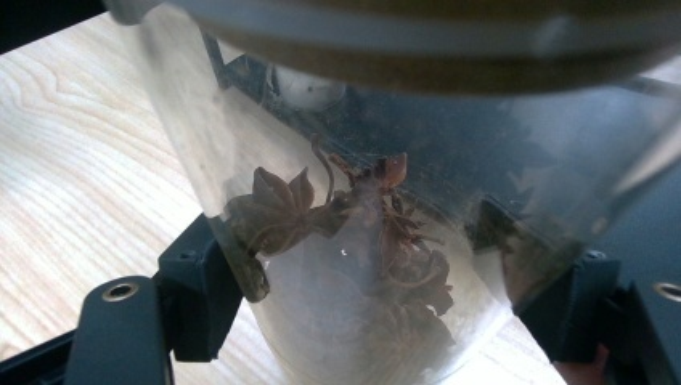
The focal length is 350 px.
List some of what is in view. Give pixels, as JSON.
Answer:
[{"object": "star anise jar", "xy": [354, 241]}]

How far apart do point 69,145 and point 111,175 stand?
49 millimetres

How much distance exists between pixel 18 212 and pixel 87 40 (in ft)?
0.660

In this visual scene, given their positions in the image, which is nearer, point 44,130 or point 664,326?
point 664,326

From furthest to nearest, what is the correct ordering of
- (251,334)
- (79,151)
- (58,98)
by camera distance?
(58,98) → (79,151) → (251,334)

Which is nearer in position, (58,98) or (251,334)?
(251,334)

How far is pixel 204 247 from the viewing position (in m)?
0.074

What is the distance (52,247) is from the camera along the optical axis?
0.193 metres

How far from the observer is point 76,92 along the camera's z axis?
0.278 m

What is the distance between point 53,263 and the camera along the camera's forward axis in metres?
0.187

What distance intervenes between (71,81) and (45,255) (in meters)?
0.172

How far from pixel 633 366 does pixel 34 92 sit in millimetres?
384

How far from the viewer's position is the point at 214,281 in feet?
0.244

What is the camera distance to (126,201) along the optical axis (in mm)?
213

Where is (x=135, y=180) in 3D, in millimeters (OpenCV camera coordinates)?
(-131, -8, 223)

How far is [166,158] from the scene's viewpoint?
9.24 inches

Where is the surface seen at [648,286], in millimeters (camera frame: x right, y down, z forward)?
(56, 17, 63)

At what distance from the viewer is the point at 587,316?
69 millimetres
